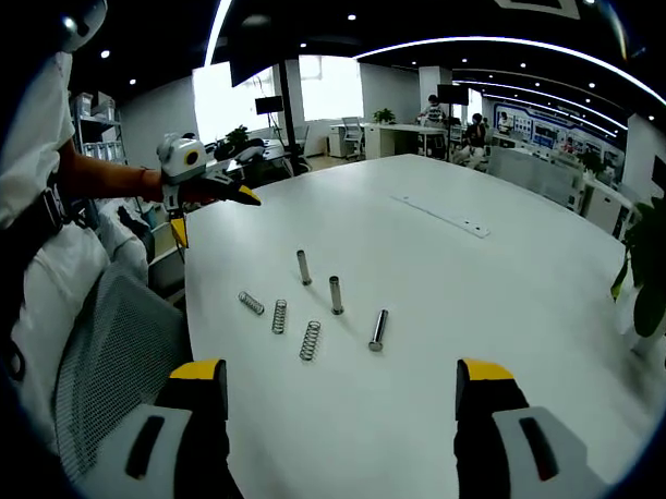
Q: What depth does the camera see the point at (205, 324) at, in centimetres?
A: Its depth is about 29.8cm.
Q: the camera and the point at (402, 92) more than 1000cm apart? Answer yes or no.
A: No
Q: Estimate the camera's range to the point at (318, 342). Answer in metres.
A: Approximately 0.265m.
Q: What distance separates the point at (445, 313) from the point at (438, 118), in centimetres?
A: roughly 441.1cm
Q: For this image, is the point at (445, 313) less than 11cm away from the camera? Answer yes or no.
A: No
